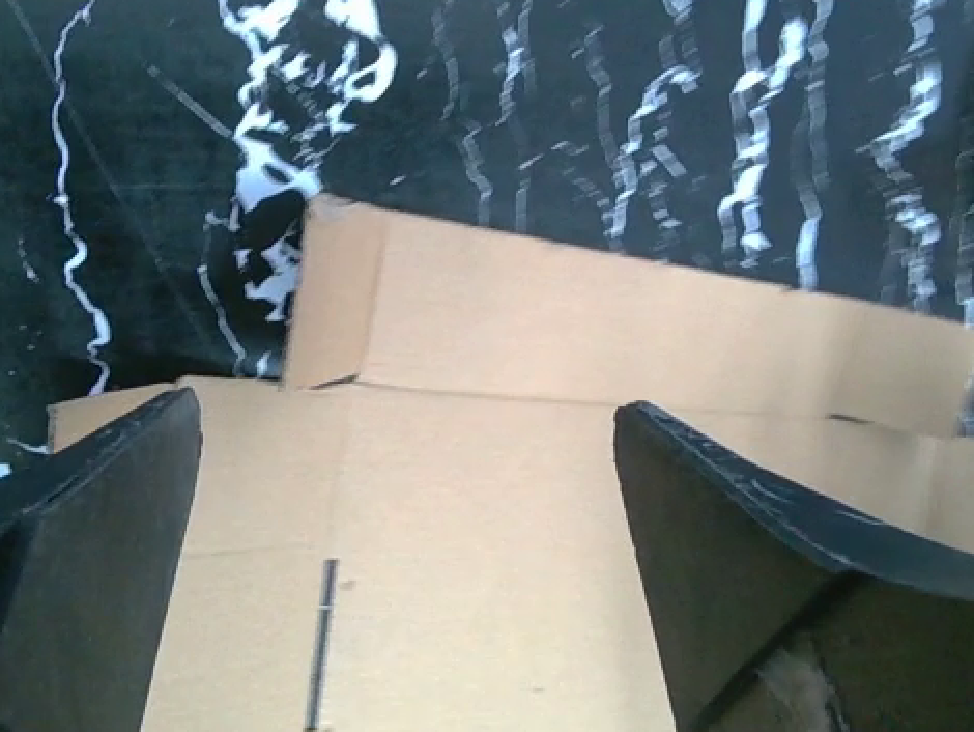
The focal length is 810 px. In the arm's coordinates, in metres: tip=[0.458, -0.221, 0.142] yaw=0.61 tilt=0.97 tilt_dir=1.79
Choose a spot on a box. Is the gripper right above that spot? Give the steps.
Box: at (411, 616)
Where the gripper would land: (227, 369)
Gap right in the image ≈ 0.068 m
Gap up in the image ≈ -0.090 m
Image right, in the arm's axes = (cos(yaw), sin(yaw)) = (cos(0.61), sin(0.61)) = (0.820, 0.573)
Image up, in the arm's axes = (-sin(yaw), cos(yaw)) = (-0.573, 0.820)
Move = gap right × image right + gap up × image up = 0.068 × (0.820, 0.573) + (-0.090) × (-0.573, 0.820) = (0.107, -0.035) m
Goal = tip + move = (0.458, -0.221) + (0.107, -0.035) = (0.565, -0.256) m
Distance to move = √(0.107² + (-0.035)²) = 0.113 m
Lined up (within 0.02 m)? 0.113 ≥ 0.02, so no
